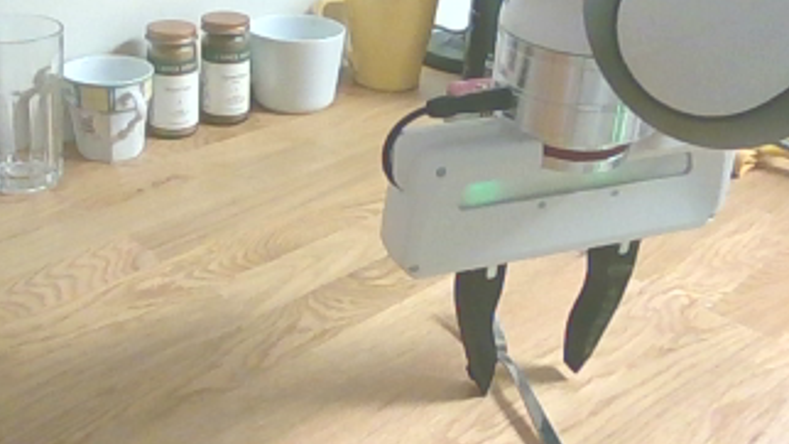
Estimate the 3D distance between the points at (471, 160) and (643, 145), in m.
0.099
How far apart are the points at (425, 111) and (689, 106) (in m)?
0.157
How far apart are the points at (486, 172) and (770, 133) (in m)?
0.169
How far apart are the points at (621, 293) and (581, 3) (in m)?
0.203
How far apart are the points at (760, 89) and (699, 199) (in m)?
0.232
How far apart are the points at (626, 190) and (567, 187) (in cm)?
3.8
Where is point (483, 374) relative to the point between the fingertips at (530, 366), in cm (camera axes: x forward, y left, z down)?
-2.5, 3.3, 0.0
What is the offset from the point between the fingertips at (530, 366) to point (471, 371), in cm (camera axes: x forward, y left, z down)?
-1.5, 3.9, 0.0
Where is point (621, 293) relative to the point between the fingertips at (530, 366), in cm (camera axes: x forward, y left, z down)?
-2.2, -4.9, -4.8
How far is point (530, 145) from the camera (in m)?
0.485
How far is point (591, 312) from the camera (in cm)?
57.3
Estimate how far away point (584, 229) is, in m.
0.522
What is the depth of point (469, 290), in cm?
53.2
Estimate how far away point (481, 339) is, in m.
0.548
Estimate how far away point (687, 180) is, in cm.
52.8
